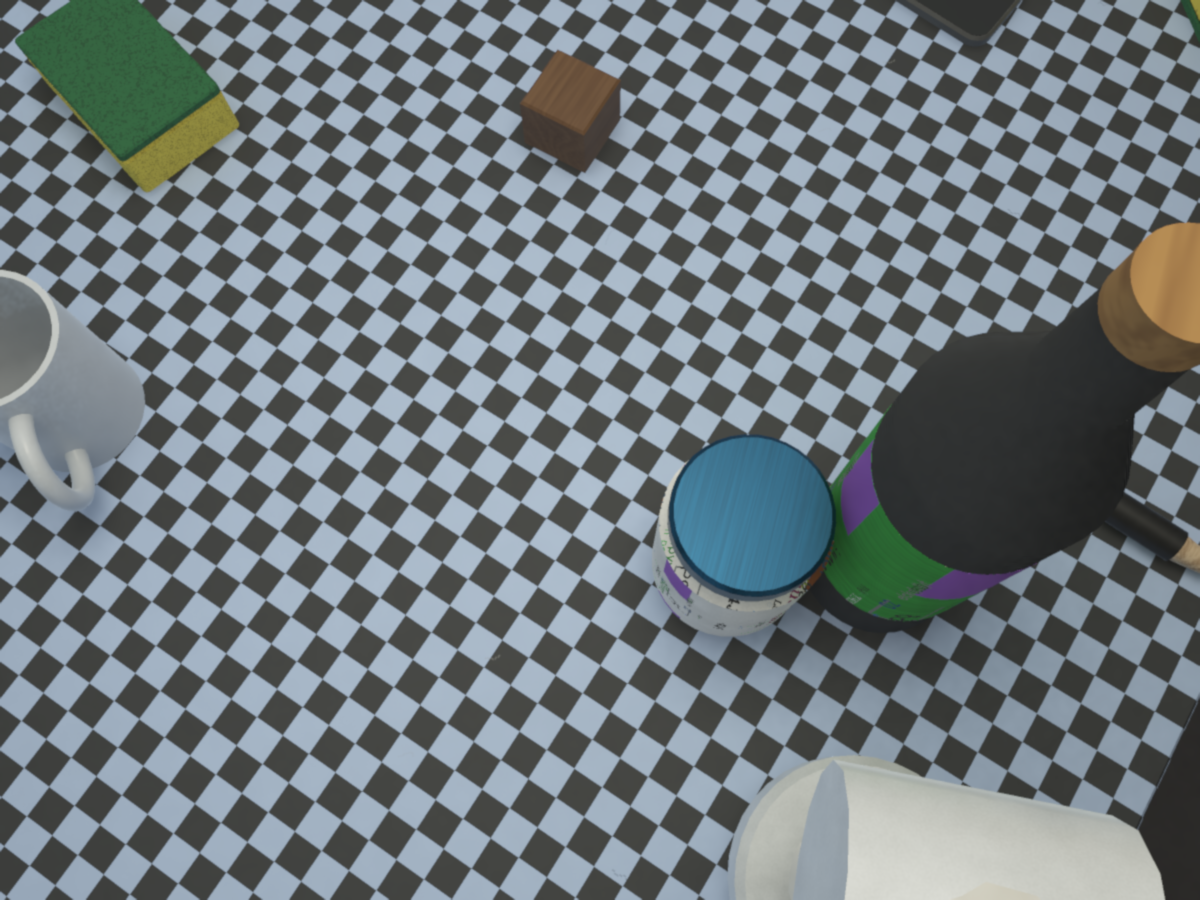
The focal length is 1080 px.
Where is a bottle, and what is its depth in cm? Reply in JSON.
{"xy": [1009, 445], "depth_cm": 31.3}
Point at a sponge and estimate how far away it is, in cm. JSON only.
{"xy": [129, 85], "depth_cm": 56.9}
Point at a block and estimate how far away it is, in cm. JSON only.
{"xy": [571, 110], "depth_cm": 56.2}
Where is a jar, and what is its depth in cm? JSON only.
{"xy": [742, 534], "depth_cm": 42.8}
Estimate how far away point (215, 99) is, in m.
0.57
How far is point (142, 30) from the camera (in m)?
0.58
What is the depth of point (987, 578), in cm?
38.3
